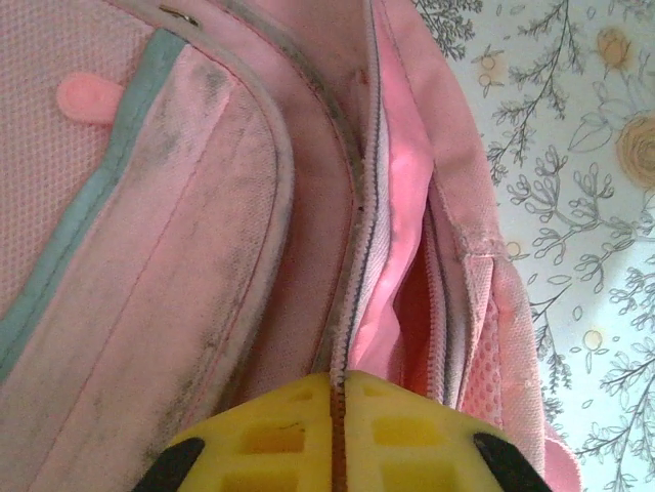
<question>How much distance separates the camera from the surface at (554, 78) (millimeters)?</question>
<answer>It's 191 millimeters away.</answer>
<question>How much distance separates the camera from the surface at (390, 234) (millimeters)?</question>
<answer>It's 102 millimeters away.</answer>
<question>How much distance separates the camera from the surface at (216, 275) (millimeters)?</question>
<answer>It's 137 millimeters away.</answer>
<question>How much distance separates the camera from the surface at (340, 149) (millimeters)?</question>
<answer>It's 145 millimeters away.</answer>
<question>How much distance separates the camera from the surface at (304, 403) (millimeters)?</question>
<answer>It's 75 millimeters away.</answer>
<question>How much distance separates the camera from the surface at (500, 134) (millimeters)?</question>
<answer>It's 185 millimeters away.</answer>
